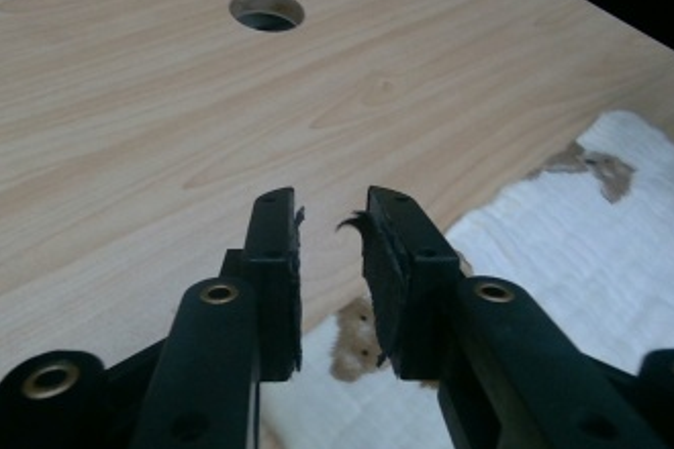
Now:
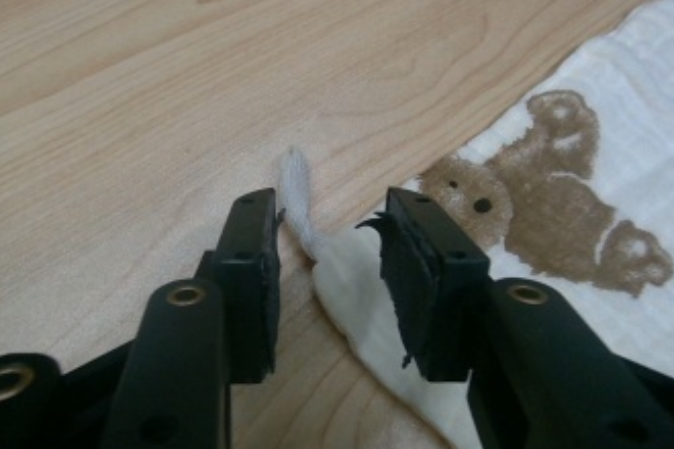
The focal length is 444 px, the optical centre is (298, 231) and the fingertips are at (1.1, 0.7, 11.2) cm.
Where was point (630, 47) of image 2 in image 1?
[497, 219]
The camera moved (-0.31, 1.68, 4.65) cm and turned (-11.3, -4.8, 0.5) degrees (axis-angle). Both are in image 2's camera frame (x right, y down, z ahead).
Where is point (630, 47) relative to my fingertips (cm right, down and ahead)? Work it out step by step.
In image 1: (497, 219)
Lens distortion: small
With the camera's turn undone = (497, 219) rotated by (11.3, 4.8, -0.5) degrees = (549, 125)
Disparity in x = 549 - 630 = -81 px
Pixels from centre = 549 - 298 = 251 px
Depth = (focal length · move right - pixels from centre · move ahead) / disparity = (444 · (-0.31) - 251 · 4.65) / (-81) = (-137.64 - 1167.15) / (-81) = -1304.79 / (-81) = 16.1 cm
Right of the camera ≈ 12.2 cm
Down from the camera ≈ -6.8 cm
From the fingertips = (right, down, depth) - fingertips = (12.2, -6.8, 16.1) - (1.1, 0.7, 11.2) = (11.1, -7.5, 4.9) cm
Would the fingertips close on that exact spot? no
